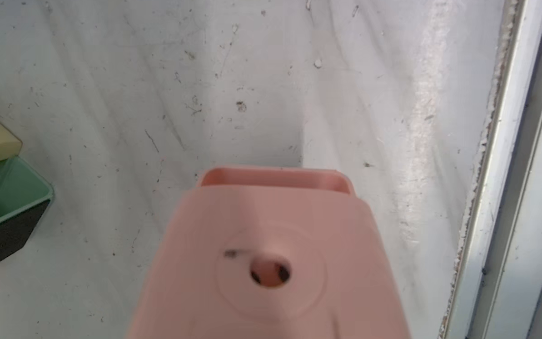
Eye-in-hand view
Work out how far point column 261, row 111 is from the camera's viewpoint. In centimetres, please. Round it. around 15cm
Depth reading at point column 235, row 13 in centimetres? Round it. around 14cm
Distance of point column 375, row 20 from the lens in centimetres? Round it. around 13cm
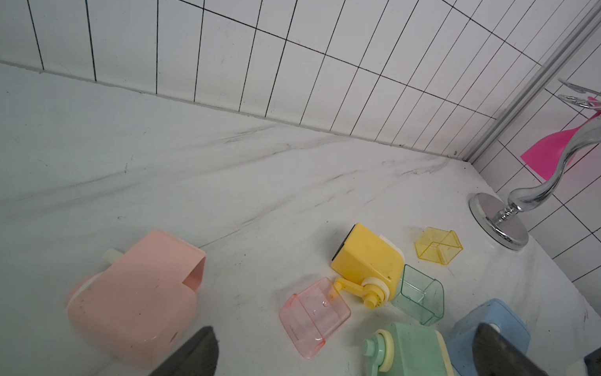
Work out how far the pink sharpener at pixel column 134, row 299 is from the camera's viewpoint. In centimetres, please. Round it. around 20cm
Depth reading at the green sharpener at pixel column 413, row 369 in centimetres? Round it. around 23cm
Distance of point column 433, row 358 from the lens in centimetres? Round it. around 25cm
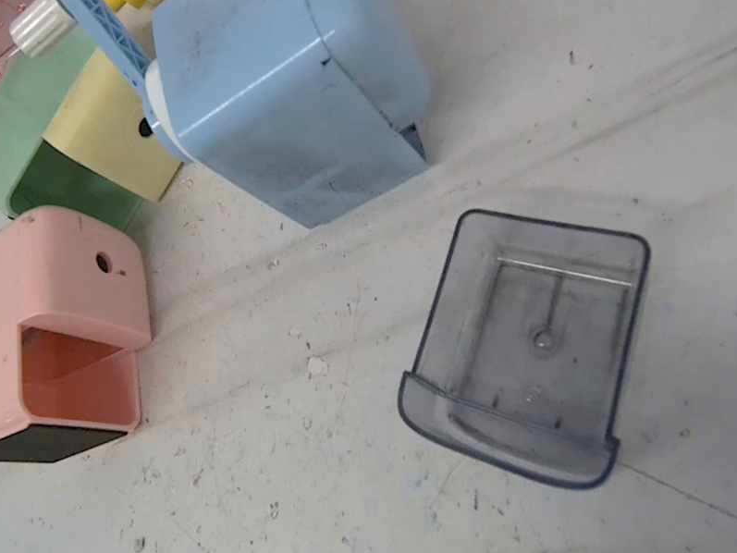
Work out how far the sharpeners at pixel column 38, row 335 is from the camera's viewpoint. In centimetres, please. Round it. around 22cm
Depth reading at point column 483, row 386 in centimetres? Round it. around 19cm
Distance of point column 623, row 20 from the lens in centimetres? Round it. around 20cm
